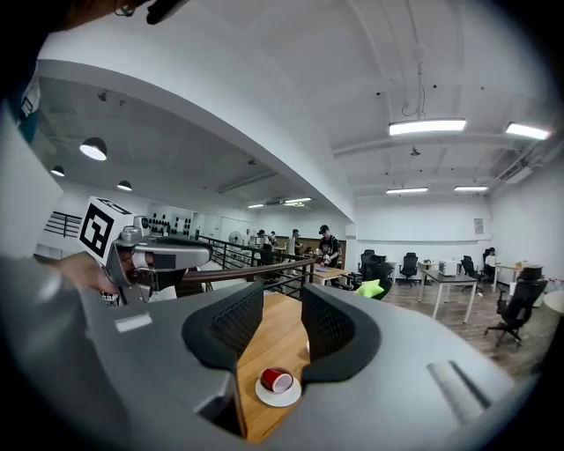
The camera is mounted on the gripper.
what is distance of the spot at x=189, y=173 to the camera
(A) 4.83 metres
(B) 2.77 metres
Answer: A
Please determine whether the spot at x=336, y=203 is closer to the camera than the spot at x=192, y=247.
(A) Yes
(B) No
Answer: B
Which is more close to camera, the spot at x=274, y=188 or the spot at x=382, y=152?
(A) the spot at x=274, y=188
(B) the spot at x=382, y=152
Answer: B
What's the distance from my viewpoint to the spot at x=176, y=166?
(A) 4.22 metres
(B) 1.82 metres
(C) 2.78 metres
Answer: A
